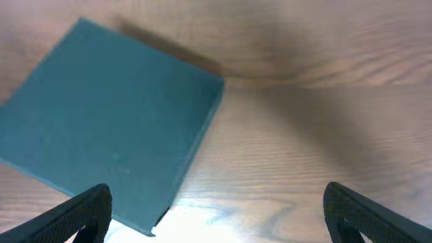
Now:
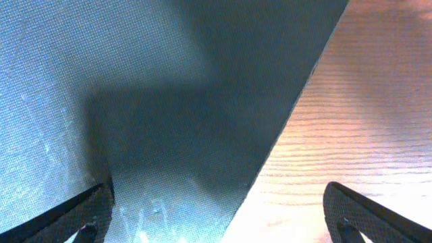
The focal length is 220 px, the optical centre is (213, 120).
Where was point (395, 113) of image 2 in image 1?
[297, 139]
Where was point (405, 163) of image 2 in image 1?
[311, 170]
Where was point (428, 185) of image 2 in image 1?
hidden
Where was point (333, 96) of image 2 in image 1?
[256, 131]
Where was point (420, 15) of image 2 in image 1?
[298, 86]
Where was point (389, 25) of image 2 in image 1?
[282, 92]
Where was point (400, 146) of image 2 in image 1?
[305, 159]
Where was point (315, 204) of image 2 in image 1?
[255, 198]
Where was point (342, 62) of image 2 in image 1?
[259, 113]
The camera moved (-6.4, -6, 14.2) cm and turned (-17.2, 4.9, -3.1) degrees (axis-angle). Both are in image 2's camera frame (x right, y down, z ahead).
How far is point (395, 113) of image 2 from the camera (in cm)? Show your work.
In image 1: (297, 139)
Lens distortion: small
Corrected for the turn = (297, 139) rotated by (17.2, -4.9, 3.1) degrees = (278, 77)
Shift in x = 278 - 395 = -117 px
Pixels from centre = 278 - 213 = 65 px
Depth = (focal length · move right - pixels from centre · move ahead) / shift = (220 · (-6.4) - 65 · 14.2) / (-117) = (-1408 - 923) / (-117) = -2331 / (-117) = 19.9 cm
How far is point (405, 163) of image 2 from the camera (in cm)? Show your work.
In image 1: (311, 170)
Lens distortion: small
Corrected for the turn = (311, 170) rotated by (17.2, -4.9, 3.1) degrees = (286, 107)
Shift in x = 286 - 405 = -119 px
Pixels from centre = 286 - 213 = 73 px
Depth = (focal length · move right - pixels from centre · move ahead) / shift = (220 · (-6.4) - 73 · 14.2) / (-119) = (-1408 - 1036.6) / (-119) = -2444.6 / (-119) = 20.5 cm
